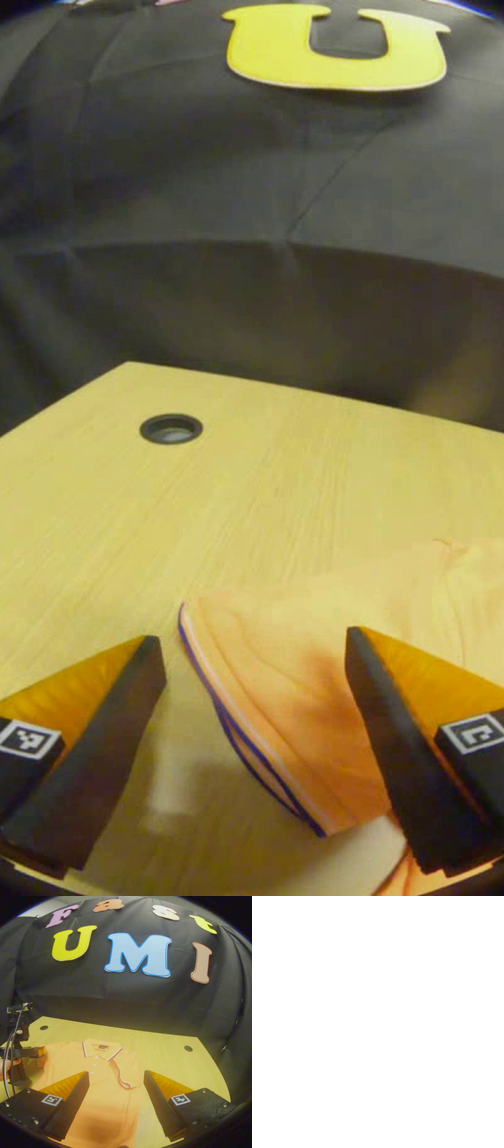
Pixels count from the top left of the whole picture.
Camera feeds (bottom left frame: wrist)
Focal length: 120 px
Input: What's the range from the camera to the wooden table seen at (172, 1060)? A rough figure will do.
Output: Approx. 43 cm
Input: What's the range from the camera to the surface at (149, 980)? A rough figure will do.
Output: Approx. 55 cm
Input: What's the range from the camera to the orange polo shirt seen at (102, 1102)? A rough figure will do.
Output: Approx. 23 cm
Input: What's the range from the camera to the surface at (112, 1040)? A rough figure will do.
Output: Approx. 52 cm
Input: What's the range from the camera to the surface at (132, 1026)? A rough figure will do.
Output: Approx. 67 cm
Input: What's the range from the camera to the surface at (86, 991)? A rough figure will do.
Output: Approx. 59 cm
